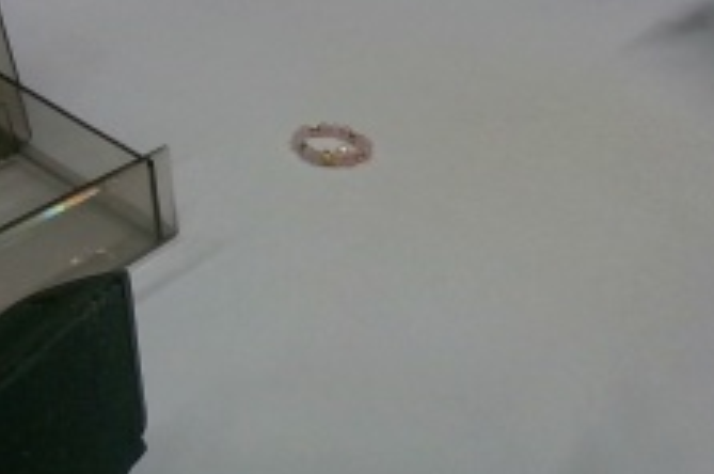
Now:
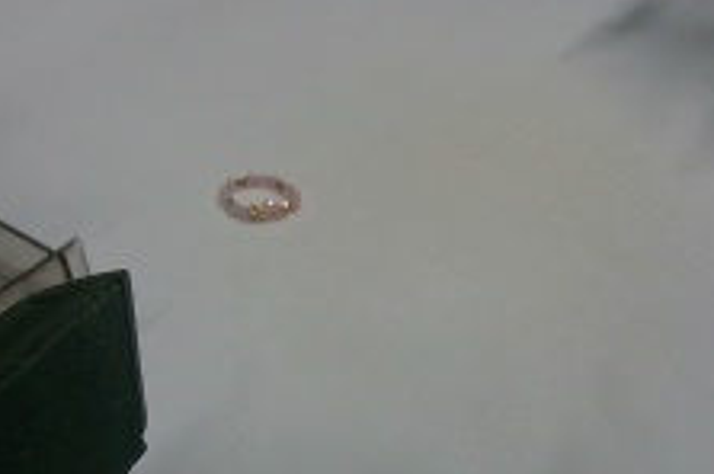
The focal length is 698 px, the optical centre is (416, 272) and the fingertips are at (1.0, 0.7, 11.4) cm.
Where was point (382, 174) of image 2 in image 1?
[449, 135]
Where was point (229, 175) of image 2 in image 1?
[303, 122]
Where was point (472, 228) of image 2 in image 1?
[535, 191]
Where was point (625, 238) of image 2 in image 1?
[685, 213]
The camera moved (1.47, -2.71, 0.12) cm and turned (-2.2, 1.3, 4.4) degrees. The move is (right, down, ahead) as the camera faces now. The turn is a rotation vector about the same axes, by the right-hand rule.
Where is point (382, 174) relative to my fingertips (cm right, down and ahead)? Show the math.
In image 1: (449, 135)
Lens distortion: small
Without the rotation = (449, 135) rotated by (2.2, -1.3, -4.4) degrees = (422, 106)
Shift in y = 106 − 174 = -68 px
Pixels from centre = 106 − 272 = -166 px
Depth = (focal length × move down − pixels from centre × move ahead) / shift = (698 × (-2.71) − (-166) × 0.12) / (-68) = (-1891.58 − (-19.92)) / (-68) = -1871.66 / (-68) = 27.5 cm
Right of the camera = (x − centre x) × depth / focal length = (382 − 416) × 27.5 / 698 = -1.3 cm
Down from the camera = (y − centre y) × depth / focal length = (174 − 272) × 27.5 / 698 = -3.9 cm
Offset = (right, down, depth) − fingertips = (-1.3, -3.9, 27.5) − (1.0, 0.7, 11.4) = (-2.3, -4.6, 16.1) cm
Between the fingers? no
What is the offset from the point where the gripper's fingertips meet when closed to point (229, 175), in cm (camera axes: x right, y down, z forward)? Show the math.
In image 1: (303, 122)
Lens distortion: small
Without the rotation = (303, 122) rotated by (2.2, -1.3, -4.4) degrees = (273, 103)
Shift in y = 103 − 175 = -72 px
Pixels from centre = 103 − 272 = -169 px
Depth = (focal length × move down − pixels from centre × move ahead) / shift = (698 × (-2.71) − (-169) × 0.12) / (-72) = (-1891.58 − (-20.28)) / (-72) = -1871.3 / (-72) = 26.0 cm
Right of the camera = (x − centre x) × depth / focal length = (229 − 416) × 26.0 / 698 = -7.0 cm
Down from the camera = (y − centre y) × depth / focal length = (175 − 272) × 26.0 / 698 = -3.6 cm
Offset = (right, down, depth) − fingertips = (-7.0, -3.6, 26.0) − (1.0, 0.7, 11.4) = (-8.0, -4.3, 14.6) cm
Between the fingers? no
